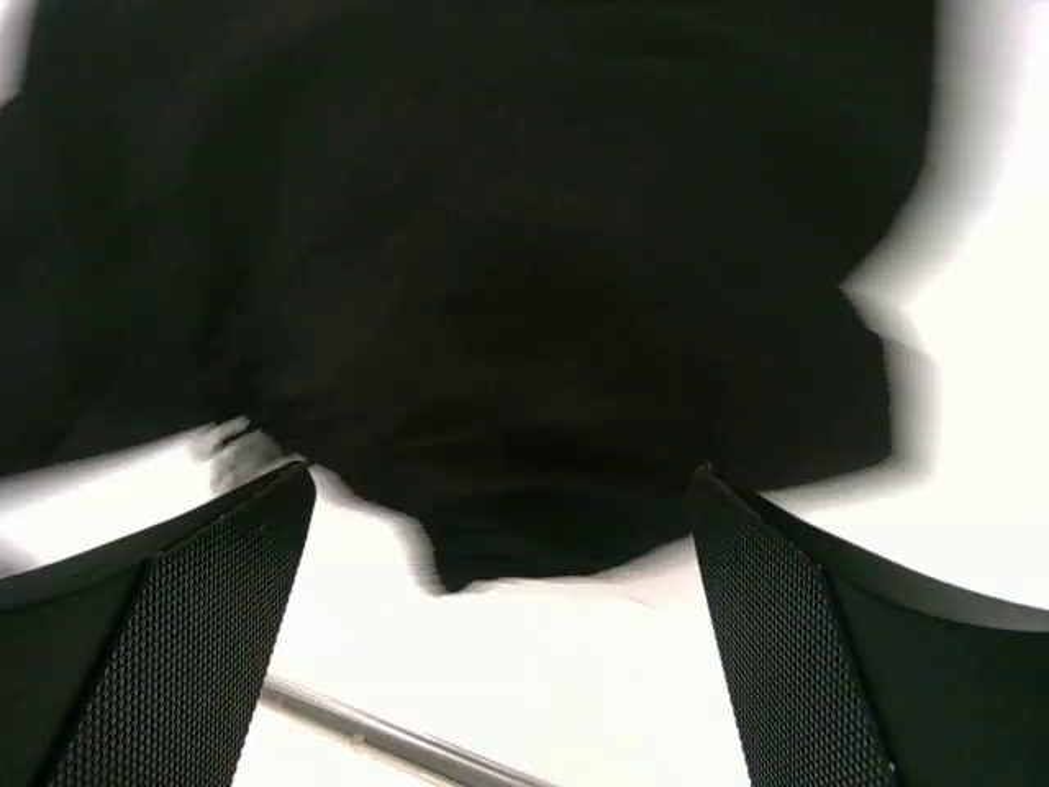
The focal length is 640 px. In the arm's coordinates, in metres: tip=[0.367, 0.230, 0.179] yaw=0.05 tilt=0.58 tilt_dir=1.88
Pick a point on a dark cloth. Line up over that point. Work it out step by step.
Dark cloth: at (512, 258)
Where the gripper would land: (566, 335)
Offset right in the picture ≈ -0.024 m
Offset up in the picture ≈ 0.033 m
Picture right, in the arm's axes = (cos(yaw), sin(yaw)) = (cos(0.05), sin(0.05)) = (0.999, 0.050)
Picture up, in the arm's axes = (-sin(yaw), cos(yaw)) = (-0.050, 0.999)
Move = offset right × picture right + offset up × picture up = -0.024 × (0.999, 0.050) + 0.033 × (-0.050, 0.999) = (-0.026, 0.032) m
New position = tip + move = (0.367, 0.230) + (-0.026, 0.032) = (0.341, 0.262) m
Length of the move = √((-0.026)² + 0.032²) = 0.041 m
Lined up before the move (within 0.02 m)? 0.041 ≥ 0.02, so no
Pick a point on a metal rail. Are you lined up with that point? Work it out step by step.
Metal rail: at (423, 753)
Where the gripper would land: (566, 335)
Offset right in the picture ≈ -0.088 m
Offset up in the picture ≈ -0.288 m
Picture right, in the arm's axes = (cos(yaw), sin(yaw)) = (cos(0.05), sin(0.05)) = (0.999, 0.050)
Picture up, in the arm's axes = (-sin(yaw), cos(yaw)) = (-0.050, 0.999)
Move = offset right × picture right + offset up × picture up = -0.088 × (0.999, 0.050) + (-0.288) × (-0.050, 0.999) = (-0.074, -0.292) m
New position = tip + move = (0.367, 0.230) + (-0.074, -0.292) = (0.293, -0.062) m
Length of the move = √((-0.074)² + (-0.292)²) = 0.301 m
Lined up (within 0.02 m)? 0.301 ≥ 0.02, so no
